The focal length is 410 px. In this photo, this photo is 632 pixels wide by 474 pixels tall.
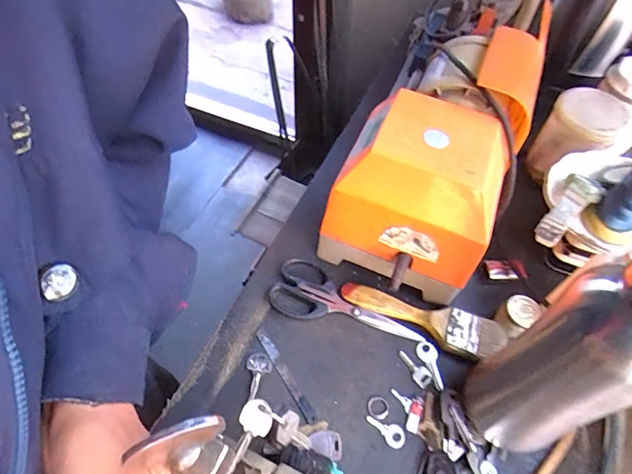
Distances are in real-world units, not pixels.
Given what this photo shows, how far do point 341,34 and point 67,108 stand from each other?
101.1cm

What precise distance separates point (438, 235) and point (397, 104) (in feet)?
0.48

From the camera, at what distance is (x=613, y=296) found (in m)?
0.25

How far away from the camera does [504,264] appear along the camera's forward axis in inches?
19.18

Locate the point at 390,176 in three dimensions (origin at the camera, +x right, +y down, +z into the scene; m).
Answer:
(0.067, -0.055, 0.374)

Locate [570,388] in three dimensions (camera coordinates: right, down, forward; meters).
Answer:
(0.175, 0.104, 0.285)

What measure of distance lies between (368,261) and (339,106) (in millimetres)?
887

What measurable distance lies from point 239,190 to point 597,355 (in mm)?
1302

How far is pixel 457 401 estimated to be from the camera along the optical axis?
40.7cm

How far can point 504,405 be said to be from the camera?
35.8 cm

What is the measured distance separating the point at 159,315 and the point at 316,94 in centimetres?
113.9

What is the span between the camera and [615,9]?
48.9 centimetres

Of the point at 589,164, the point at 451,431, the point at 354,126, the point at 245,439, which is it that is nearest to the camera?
the point at 245,439

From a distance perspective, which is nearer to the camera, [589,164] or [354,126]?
[589,164]

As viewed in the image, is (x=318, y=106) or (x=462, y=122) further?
(x=318, y=106)

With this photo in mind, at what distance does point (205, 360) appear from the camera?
0.42 m

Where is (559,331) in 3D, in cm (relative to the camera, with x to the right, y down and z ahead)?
(17.3, 6.7, 29.5)

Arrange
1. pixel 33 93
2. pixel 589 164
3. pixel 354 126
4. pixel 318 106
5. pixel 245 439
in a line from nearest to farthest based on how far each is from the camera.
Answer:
pixel 33 93
pixel 245 439
pixel 589 164
pixel 354 126
pixel 318 106

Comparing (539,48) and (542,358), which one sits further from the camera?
(539,48)

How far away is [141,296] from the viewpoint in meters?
0.28

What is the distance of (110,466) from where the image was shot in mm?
215

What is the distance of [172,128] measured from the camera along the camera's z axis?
0.908ft

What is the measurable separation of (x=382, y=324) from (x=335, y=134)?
97.6 cm
